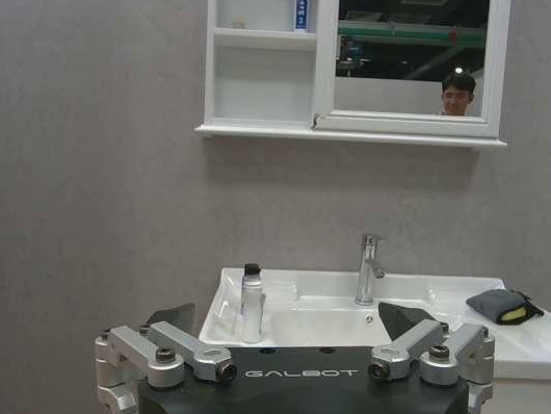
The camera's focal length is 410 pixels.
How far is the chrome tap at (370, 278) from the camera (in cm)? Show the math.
Physical size ≈ 18.7 cm
Edges: (368, 303), (375, 235)
Size in pixels = √((375 − 368)² + (303 − 235)²) = 68 px
Depth = focal length × physical size ÷ size in pixels = 410 × 18.7 ÷ 68 = 112.8 cm
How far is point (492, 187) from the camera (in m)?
1.158
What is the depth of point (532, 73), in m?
1.128
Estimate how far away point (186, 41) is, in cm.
110.2
